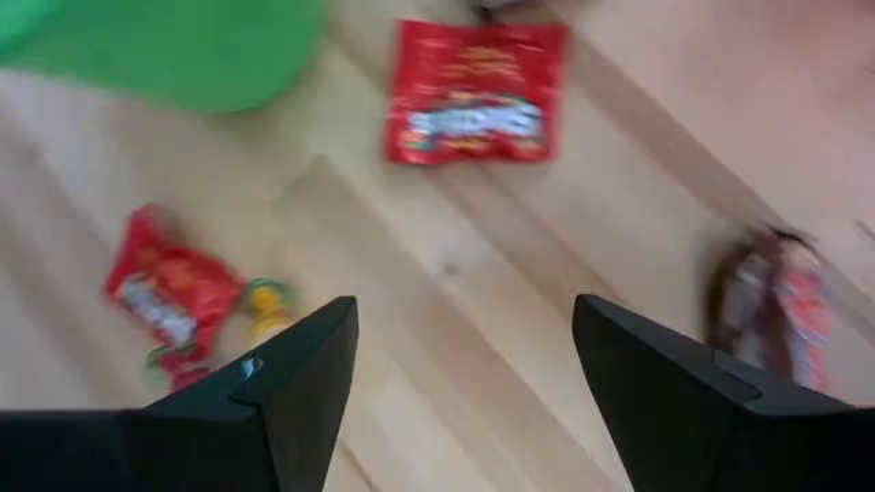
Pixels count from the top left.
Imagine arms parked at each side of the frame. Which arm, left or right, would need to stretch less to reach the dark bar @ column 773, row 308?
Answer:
Right
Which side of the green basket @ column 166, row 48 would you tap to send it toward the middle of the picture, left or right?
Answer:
Left
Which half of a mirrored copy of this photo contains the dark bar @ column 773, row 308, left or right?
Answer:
Left
